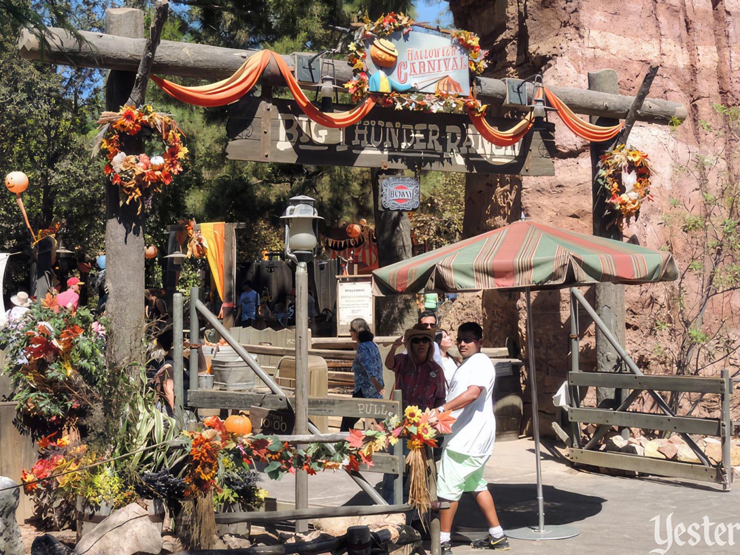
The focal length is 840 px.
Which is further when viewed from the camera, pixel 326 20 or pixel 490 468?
pixel 326 20

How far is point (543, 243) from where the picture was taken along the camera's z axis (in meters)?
6.44

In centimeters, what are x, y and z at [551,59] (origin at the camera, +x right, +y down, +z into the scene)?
(245, -293, 1130)

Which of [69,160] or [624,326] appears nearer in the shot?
[624,326]

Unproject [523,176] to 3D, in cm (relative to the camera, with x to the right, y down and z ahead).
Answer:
(195, -129, 1071)

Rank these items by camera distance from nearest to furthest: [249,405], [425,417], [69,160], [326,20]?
[425,417]
[249,405]
[326,20]
[69,160]

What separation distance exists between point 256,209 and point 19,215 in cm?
957

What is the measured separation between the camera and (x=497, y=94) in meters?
9.37

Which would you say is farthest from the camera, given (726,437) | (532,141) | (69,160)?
(69,160)

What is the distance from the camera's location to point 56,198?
1014 inches

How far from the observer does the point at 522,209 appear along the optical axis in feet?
36.9

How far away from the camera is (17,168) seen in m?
25.3

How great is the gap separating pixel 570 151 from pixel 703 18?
3.03 m

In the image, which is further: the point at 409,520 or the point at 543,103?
the point at 543,103

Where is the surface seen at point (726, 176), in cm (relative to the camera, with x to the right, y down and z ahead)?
(489, -138, 1149)

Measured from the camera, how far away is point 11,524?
5.73m

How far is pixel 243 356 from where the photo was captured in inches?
276

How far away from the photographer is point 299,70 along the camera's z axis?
8518 millimetres

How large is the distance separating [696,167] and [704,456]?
439 cm

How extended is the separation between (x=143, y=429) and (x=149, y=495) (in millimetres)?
646

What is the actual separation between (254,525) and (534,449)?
15.9 feet

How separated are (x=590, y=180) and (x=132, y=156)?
6342mm

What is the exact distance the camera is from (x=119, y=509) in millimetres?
6107
